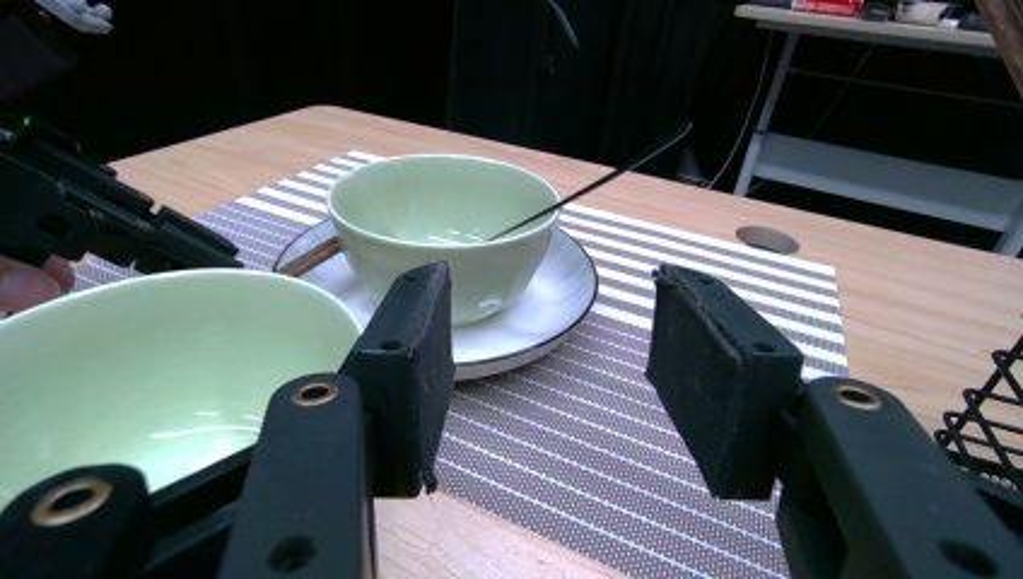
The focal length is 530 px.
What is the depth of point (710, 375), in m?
0.080
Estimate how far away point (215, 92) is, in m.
1.162
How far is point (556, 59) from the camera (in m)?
1.559
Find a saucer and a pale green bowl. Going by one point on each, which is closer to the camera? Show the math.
Saucer: at (524, 331), depth: about 29.0 cm
Pale green bowl: at (416, 208), depth: about 33.0 cm
Depths: 29.0 < 33.0
Closer to the camera: saucer
